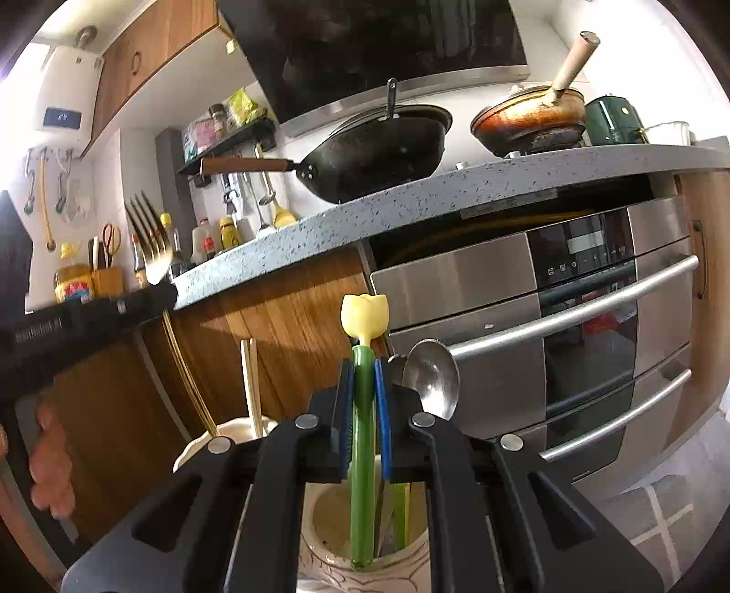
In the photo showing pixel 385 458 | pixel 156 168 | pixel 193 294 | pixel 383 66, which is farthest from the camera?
pixel 156 168

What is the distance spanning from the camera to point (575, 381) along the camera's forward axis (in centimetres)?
31.3

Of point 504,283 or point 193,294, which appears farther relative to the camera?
point 193,294

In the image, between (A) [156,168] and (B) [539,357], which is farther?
(A) [156,168]

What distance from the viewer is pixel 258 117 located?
2.411ft

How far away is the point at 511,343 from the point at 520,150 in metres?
0.467

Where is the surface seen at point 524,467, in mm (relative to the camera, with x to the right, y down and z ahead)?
(42, 43, 53)

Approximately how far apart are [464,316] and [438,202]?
0.139m

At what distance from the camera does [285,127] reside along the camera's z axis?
0.776 metres

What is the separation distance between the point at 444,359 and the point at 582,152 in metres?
0.317

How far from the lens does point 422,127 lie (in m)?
0.450

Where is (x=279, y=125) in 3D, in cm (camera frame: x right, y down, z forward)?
(-26.7, -56.9, 76.8)

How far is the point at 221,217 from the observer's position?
91.8 centimetres

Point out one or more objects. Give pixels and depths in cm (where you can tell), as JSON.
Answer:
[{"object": "metal spoon", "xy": [431, 379], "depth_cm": 14.1}, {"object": "fork", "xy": [153, 247]}]

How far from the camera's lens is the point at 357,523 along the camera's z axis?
0.086 m

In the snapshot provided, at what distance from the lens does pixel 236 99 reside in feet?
2.417

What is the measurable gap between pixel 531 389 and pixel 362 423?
33.6 cm

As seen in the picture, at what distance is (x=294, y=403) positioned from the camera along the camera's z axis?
39.1cm
